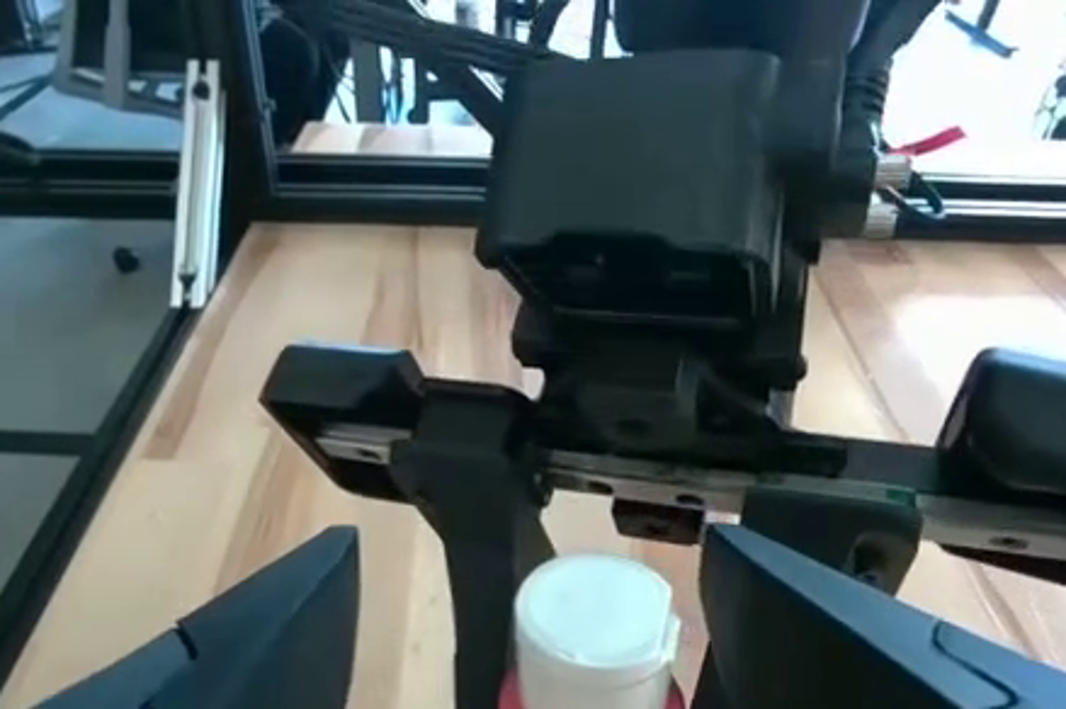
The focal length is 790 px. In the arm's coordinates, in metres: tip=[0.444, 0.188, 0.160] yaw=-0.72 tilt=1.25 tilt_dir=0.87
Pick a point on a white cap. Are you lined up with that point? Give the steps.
White cap: at (600, 622)
Going straight down, the gripper lands at: (549, 656)
Gap right in the picture ≈ 0.008 m
Gap up in the picture ≈ 0.006 m
Picture right, in the arm's axes = (cos(yaw), sin(yaw)) = (cos(-0.72), sin(-0.72)) = (0.752, -0.659)
Picture up, in the arm's axes = (-sin(yaw), cos(yaw)) = (0.659, 0.752)
Move = gap right × picture right + gap up × picture up = 0.008 × (0.752, -0.659) + 0.006 × (0.659, 0.752) = (0.010, -0.001) m
New position = tip + move = (0.444, 0.188) + (0.010, -0.001) = (0.454, 0.187) m
Length of the move = √(0.010² + (-0.001)²) = 0.010 m
Lined up (within 0.02 m)? 0.010 < 0.02, so yes
